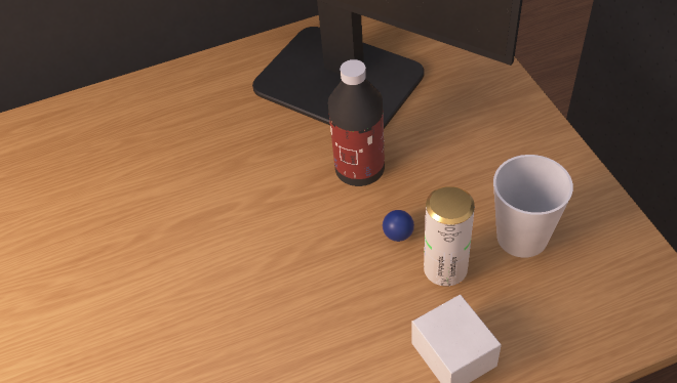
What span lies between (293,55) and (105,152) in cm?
31.8

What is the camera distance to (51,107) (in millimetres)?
1193

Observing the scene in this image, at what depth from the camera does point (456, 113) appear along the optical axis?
112.7 cm

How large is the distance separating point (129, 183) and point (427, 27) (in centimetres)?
45.4

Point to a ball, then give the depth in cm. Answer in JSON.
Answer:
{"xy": [398, 225], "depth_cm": 96.5}

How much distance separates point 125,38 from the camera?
4.157ft

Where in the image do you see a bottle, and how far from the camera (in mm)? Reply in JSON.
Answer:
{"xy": [357, 127], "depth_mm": 966}

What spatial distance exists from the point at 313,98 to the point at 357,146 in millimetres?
187

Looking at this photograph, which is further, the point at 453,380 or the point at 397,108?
the point at 397,108

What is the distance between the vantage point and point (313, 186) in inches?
41.70

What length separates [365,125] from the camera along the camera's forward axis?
3.170ft

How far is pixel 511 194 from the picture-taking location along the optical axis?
3.175 ft

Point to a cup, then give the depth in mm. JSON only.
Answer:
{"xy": [529, 194], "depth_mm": 970}

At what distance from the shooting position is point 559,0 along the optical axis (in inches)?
89.36

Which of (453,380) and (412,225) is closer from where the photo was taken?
(453,380)

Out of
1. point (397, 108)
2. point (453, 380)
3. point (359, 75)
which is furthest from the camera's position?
point (397, 108)

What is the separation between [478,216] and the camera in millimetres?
1010

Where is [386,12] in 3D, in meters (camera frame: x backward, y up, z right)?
(-1.024, 0.232, 0.062)

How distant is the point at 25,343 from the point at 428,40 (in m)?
0.72

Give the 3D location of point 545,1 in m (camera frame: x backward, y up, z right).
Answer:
(-2.271, 0.545, 0.593)
